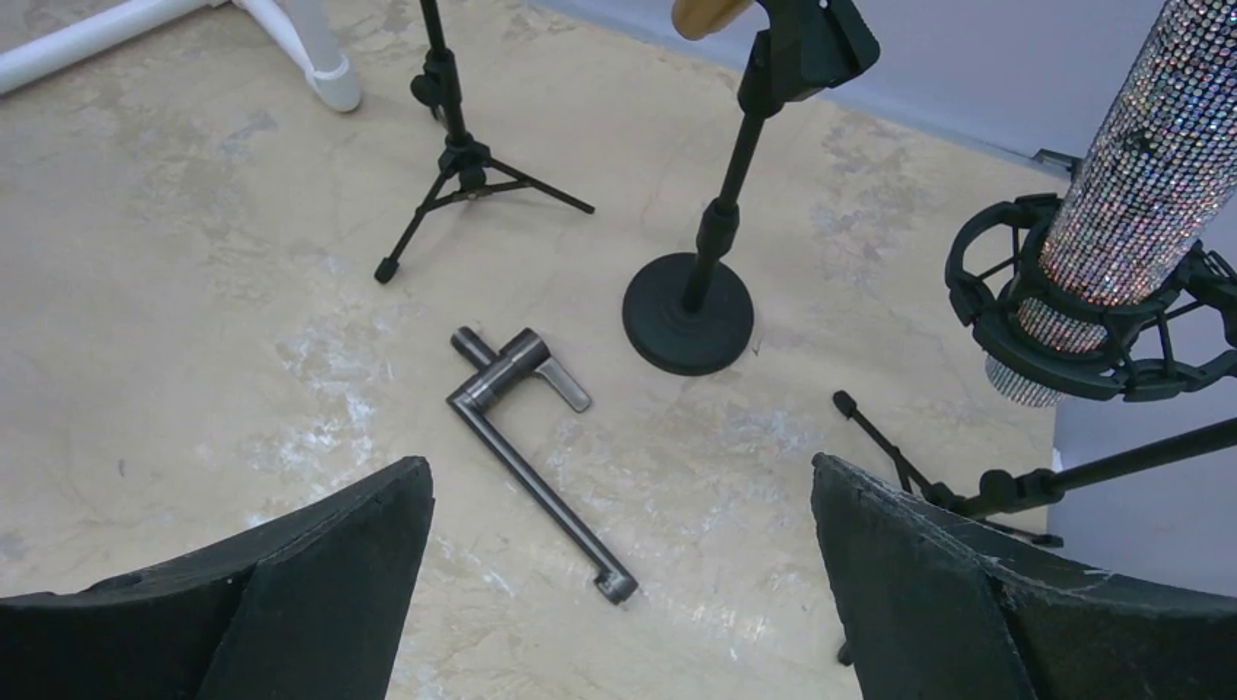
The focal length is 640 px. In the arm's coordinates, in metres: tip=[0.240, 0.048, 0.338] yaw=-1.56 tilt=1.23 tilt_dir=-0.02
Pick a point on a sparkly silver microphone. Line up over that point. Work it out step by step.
Sparkly silver microphone: pixel (1153, 146)
Going straight down, the gripper lands at: (598, 583)
Gap right in the picture ≈ 0.147 m
Gap up in the picture ≈ 0.088 m
Picture right, in the arm's axes = (cos(yaw), sin(yaw)) = (cos(-1.56), sin(-1.56)) = (0.011, -1.000)
Picture up, in the arm's axes = (-sin(yaw), cos(yaw)) = (1.000, 0.011)
Move = gap right · picture right + gap up · picture up = 0.147 · (0.011, -1.000) + 0.088 · (1.000, 0.011) = (0.090, -0.146) m
Target = tip + move = (0.240, 0.048) + (0.090, -0.146) = (0.330, -0.098) m
Length of the move = √(0.090² + (-0.146)²) = 0.172 m
Already lined up (within 0.02 m)? 0.172 ≥ 0.02, so no
